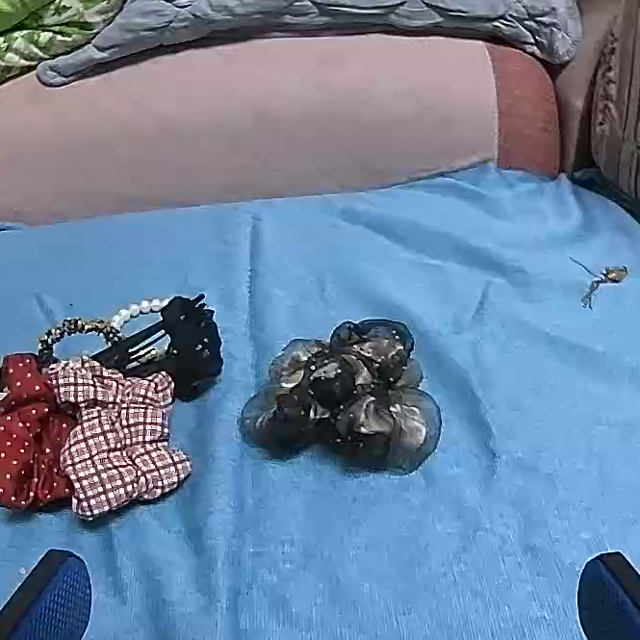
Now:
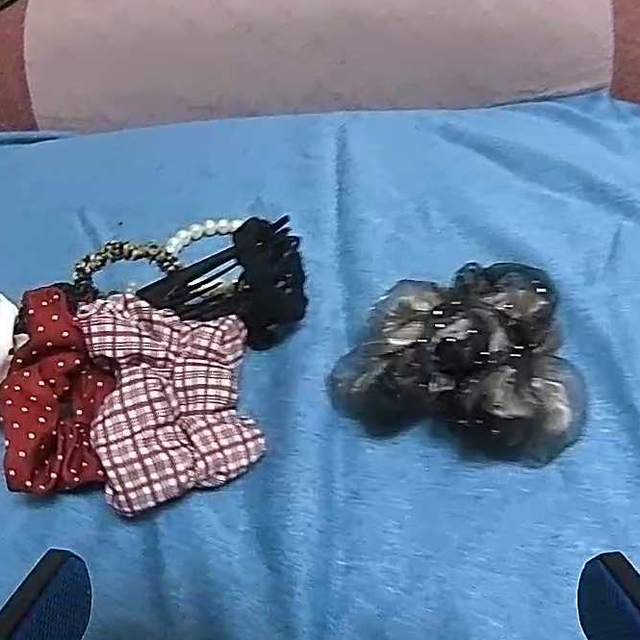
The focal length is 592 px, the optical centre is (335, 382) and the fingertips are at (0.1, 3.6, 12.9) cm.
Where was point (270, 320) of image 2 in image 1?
[193, 378]
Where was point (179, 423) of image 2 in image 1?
[125, 450]
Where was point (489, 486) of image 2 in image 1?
[364, 489]
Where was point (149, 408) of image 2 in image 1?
[103, 437]
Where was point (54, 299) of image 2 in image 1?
[27, 362]
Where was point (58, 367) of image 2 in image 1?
[31, 413]
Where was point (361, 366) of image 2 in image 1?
[263, 406]
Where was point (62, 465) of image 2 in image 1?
[37, 486]
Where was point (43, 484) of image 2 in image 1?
[24, 500]
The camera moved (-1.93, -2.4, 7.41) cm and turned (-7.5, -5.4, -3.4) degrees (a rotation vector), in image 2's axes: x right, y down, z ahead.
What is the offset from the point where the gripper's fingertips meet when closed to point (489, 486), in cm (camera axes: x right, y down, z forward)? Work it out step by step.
In image 1: (364, 489)
Lens distortion: small
With the camera's turn undone = (364, 489) rotated by (7.5, 5.4, 3.4) degrees = (415, 414)
Shift in x = 415 − 489 = -74 px
Pixels from centre = 415 − 335 = 80 px
Depth = (focal length × move right − pixels from centre × move ahead) ÷ shift = (592 × (-1.93) − 80 × 7.41) ÷ (-74) = (-1142.56 − 592.8) ÷ (-74) = -1735.36 ÷ (-74) = 23.5 cm
Right of the camera ≈ 6.3 cm
Down from the camera ≈ 4.3 cm
Offset = (right, down, depth) − fingertips = (6.3, 4.3, 23.5) − (0.1, 3.6, 12.9) = (6.2, 0.7, 10.6) cm
If I closed now, would that point be between the fingertips? no
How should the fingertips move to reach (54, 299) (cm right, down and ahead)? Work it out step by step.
In image 1: (27, 362)
Lens distortion: too large to triangulate
Estimated depth ≈ 22.9 cm
Right of the camera ≈ -11.9 cm
Down from the camera ≈ -3.5 cm
Offset = (right, down, depth) − fingertips = (-11.9, -3.5, 22.9) − (0.1, 3.6, 12.9) = (-12.0, -7.1, 10.0) cm
If I closed now, would that point be between the fingertips? no
